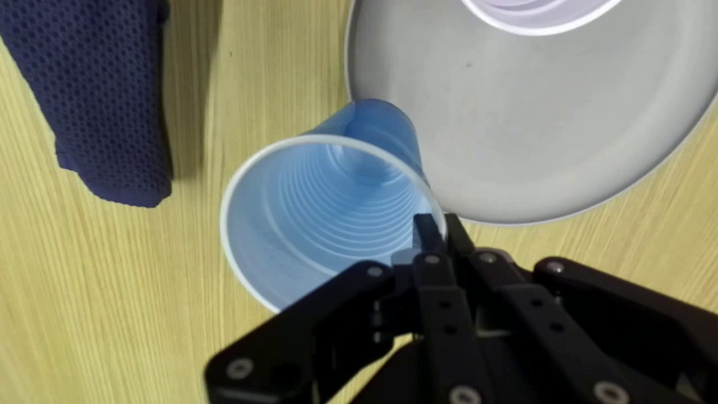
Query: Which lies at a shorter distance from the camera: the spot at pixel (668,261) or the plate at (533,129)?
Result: The plate at (533,129).
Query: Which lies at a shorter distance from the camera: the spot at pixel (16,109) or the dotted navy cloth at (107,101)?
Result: The dotted navy cloth at (107,101).
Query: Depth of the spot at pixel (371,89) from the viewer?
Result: About 31 centimetres.
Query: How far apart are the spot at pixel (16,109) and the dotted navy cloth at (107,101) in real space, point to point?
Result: About 13 centimetres.
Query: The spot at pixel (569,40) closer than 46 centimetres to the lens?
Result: Yes.
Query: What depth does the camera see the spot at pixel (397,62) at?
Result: About 30 centimetres.
